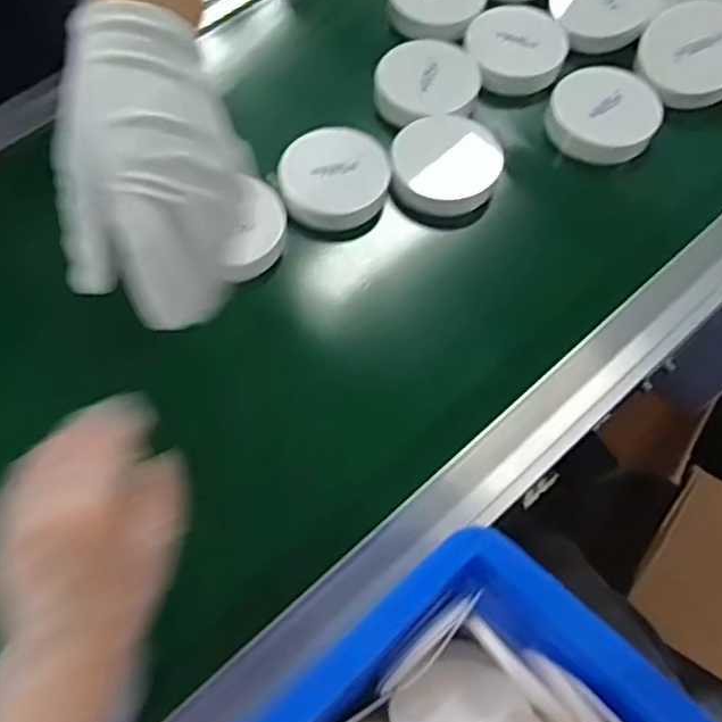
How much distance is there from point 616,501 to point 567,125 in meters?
0.58

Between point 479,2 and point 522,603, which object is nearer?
point 522,603

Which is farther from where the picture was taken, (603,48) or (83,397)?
(83,397)

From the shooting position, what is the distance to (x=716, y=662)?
85.8 cm

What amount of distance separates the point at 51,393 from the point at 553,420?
64.1 cm

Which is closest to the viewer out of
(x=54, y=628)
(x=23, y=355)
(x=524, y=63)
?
(x=54, y=628)

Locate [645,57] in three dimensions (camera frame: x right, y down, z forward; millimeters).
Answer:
(214, -229, 574)

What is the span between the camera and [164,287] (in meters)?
0.34

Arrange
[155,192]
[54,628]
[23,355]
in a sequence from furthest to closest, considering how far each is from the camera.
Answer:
[23,355]
[155,192]
[54,628]

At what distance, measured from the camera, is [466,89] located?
54.7 cm

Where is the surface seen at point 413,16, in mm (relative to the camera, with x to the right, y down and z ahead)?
(38, -272, 578)

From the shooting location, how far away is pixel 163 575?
296 mm

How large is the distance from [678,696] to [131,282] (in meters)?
0.33

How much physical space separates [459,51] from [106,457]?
433mm

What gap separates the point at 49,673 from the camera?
24.7 centimetres

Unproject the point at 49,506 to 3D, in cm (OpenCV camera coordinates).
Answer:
(-13.8, 6.4, 28.0)

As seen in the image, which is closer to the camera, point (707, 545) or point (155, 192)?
point (155, 192)

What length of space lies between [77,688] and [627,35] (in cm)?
59.2

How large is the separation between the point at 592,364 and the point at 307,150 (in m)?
0.25

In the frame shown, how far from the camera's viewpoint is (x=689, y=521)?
0.88 metres

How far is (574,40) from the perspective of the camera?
0.59 metres

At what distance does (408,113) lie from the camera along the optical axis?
53.6 cm

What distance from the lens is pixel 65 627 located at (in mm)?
259
